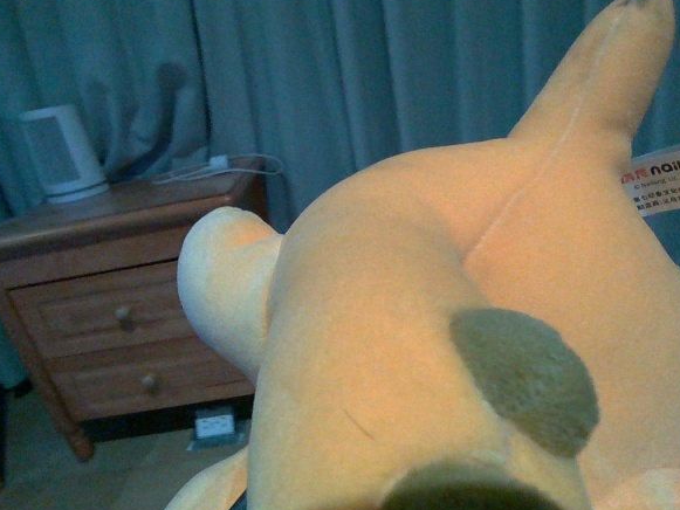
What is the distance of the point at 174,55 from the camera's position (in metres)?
0.967

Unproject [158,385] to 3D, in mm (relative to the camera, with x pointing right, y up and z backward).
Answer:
(-364, -262, -921)

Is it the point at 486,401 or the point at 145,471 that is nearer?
the point at 486,401

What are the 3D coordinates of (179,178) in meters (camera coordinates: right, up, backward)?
(-0.326, 0.156, -0.949)

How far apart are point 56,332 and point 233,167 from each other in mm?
470

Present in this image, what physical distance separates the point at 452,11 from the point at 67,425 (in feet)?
3.701

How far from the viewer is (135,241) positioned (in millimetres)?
820

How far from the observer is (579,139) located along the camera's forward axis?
0.478 feet

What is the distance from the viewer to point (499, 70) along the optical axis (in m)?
0.899

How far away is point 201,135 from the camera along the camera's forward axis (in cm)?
103.3

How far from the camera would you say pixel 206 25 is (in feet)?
3.107

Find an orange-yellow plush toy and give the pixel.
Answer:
(431, 322)

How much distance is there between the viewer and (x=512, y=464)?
68 mm

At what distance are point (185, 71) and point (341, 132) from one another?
1.152 ft

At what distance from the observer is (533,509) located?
0.066 metres

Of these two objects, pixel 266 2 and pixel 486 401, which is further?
pixel 266 2

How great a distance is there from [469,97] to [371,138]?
0.206 meters
